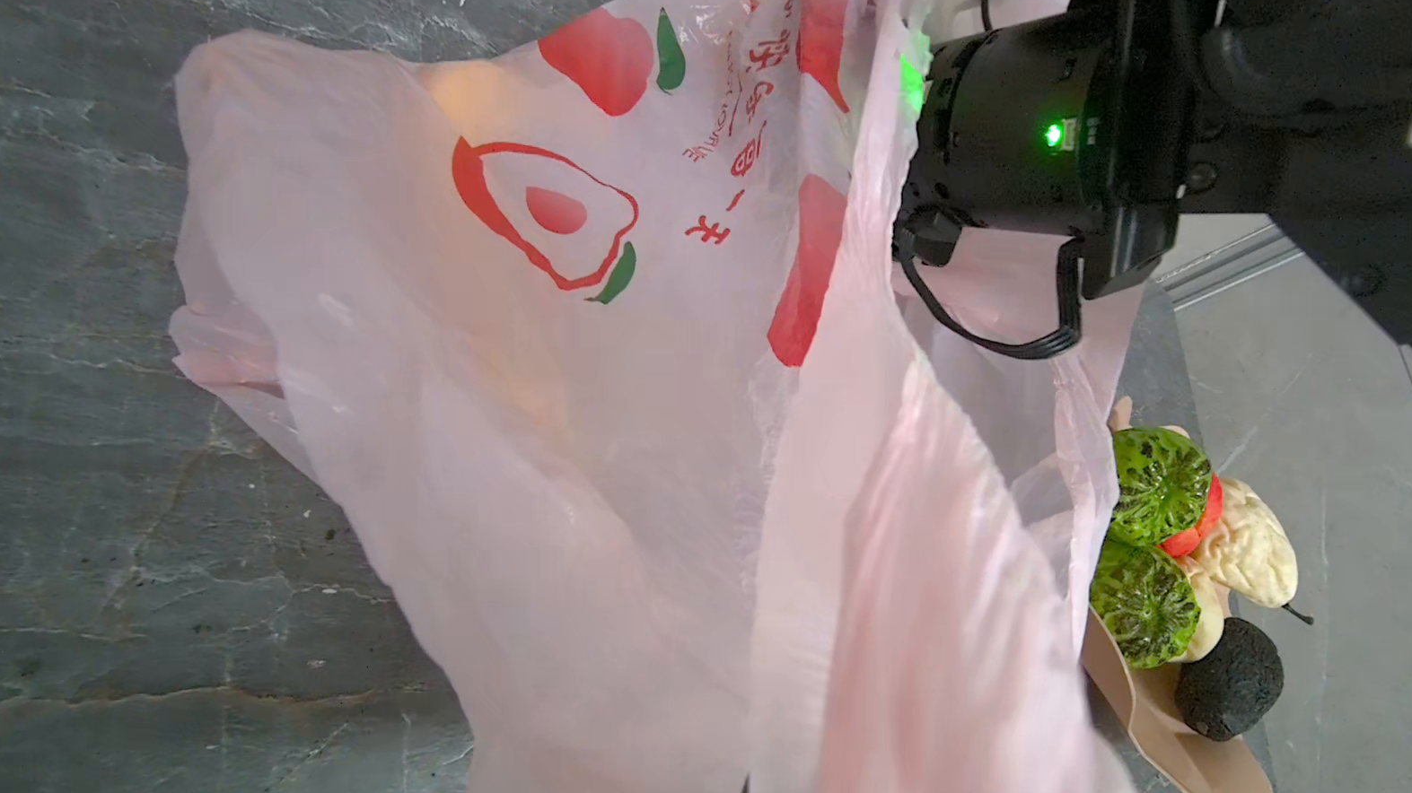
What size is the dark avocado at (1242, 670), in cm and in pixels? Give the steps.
Physical size ~ 8.2 cm
Endpoints: (1189, 726), (1271, 640)
Size in pixels = sqrt((1271 - 1189)**2 + (726 - 640)**2) = 119 px
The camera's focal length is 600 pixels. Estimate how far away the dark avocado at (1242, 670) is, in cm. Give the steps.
Distance = focal length * physical size / size in pixels = 600 * 8.2 / 119 = 41.3 cm
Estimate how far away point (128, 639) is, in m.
0.15
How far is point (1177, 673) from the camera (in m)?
0.43
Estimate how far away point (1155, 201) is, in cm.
16.4
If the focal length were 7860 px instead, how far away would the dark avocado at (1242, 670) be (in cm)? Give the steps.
Distance = focal length * physical size / size in pixels = 7860 * 8.2 / 119 = 541.6 cm
